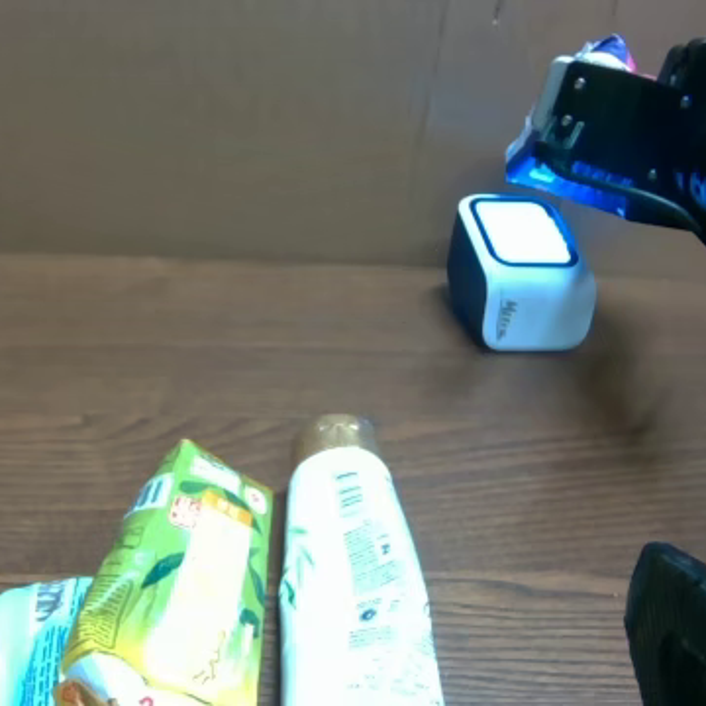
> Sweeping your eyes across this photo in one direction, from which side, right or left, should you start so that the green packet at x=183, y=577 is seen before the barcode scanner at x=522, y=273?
left
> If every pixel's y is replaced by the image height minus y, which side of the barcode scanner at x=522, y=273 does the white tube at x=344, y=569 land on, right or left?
left
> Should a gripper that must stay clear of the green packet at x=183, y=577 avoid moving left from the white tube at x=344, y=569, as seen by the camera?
yes
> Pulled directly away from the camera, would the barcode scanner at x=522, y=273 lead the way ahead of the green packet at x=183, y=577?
yes
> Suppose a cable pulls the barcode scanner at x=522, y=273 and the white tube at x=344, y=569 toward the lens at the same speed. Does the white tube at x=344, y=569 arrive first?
yes
